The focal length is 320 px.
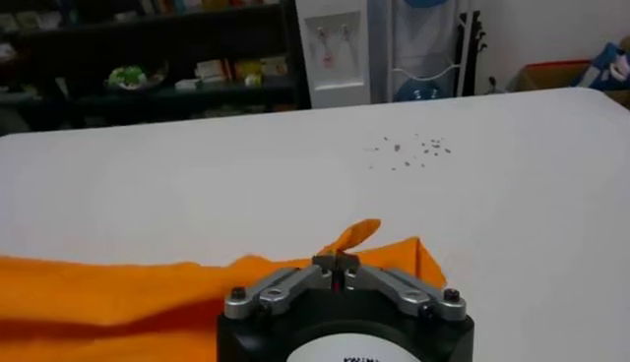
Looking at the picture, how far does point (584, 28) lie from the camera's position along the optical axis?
1.618 m

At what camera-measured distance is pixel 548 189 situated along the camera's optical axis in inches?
14.42

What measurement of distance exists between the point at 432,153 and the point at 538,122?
0.177m

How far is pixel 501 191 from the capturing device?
375 millimetres

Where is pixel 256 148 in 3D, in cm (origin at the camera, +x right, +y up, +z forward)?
(-10.2, 5.6, 53.0)

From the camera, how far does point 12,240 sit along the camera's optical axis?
0.423 m

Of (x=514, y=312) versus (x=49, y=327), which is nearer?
(x=514, y=312)

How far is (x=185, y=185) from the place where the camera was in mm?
471

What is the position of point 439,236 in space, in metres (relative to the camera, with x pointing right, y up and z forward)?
(0.126, -0.056, 0.335)

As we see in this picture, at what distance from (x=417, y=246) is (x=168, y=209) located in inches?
12.70

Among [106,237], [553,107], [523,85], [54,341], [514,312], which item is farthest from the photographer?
[523,85]

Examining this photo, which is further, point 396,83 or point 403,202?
point 396,83

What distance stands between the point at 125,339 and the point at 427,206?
32.9cm

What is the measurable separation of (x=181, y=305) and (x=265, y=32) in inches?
69.61

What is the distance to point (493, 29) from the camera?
1666 millimetres

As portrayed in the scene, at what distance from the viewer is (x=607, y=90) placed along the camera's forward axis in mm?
1473

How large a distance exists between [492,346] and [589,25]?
2.047 metres

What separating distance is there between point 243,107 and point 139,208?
165.0 centimetres

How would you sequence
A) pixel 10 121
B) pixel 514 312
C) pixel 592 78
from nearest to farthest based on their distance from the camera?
pixel 514 312 < pixel 592 78 < pixel 10 121

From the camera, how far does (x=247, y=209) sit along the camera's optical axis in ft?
1.346

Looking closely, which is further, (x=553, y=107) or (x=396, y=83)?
(x=396, y=83)

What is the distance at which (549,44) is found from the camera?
167.9cm

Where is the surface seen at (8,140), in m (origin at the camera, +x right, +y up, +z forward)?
(-0.677, 0.092, 0.699)
